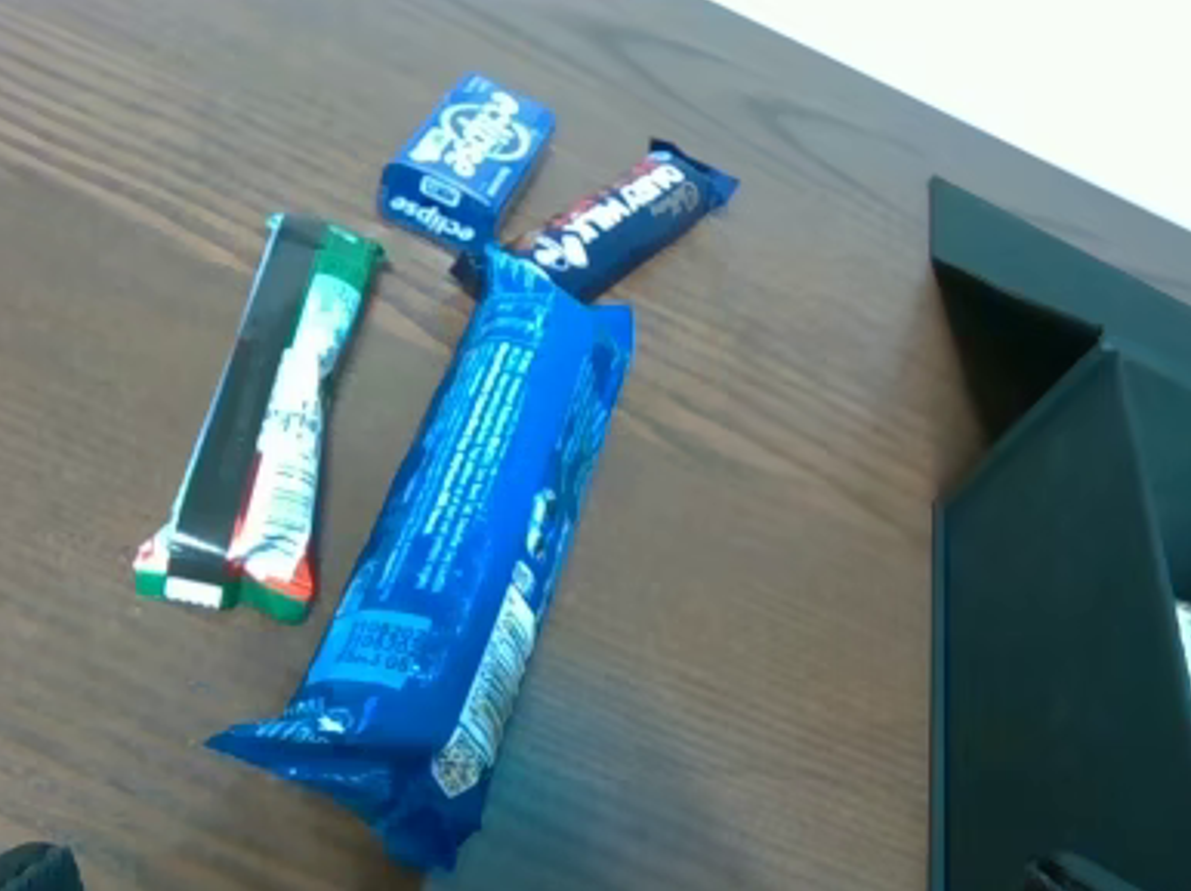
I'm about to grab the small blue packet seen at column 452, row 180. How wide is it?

~3.9 cm

